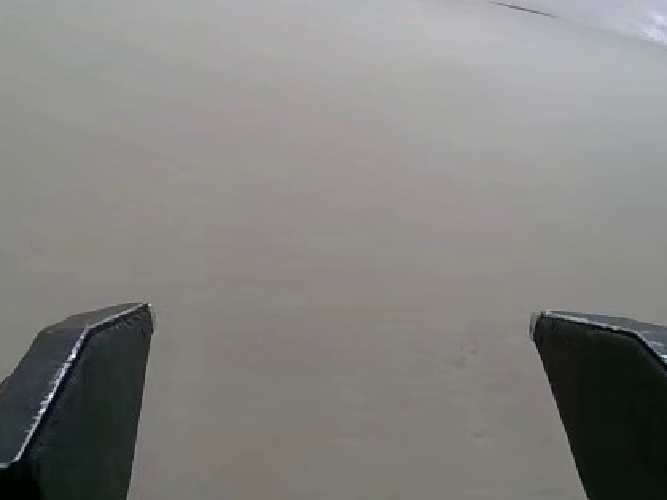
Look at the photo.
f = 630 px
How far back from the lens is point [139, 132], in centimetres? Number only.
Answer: 17.3
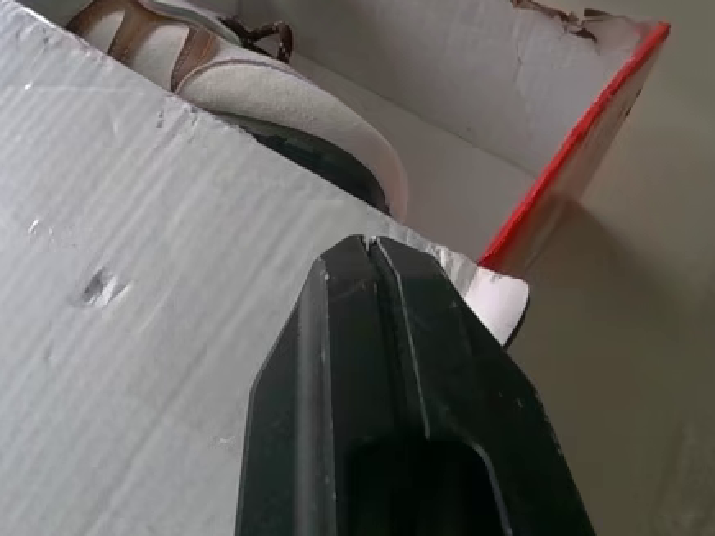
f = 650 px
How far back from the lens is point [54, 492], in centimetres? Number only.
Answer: 11.2
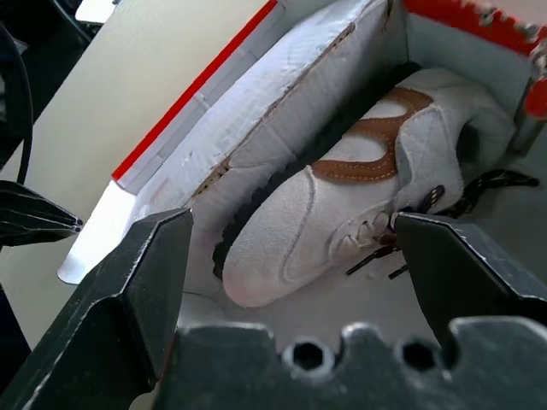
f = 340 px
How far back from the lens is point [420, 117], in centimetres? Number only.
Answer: 12.8
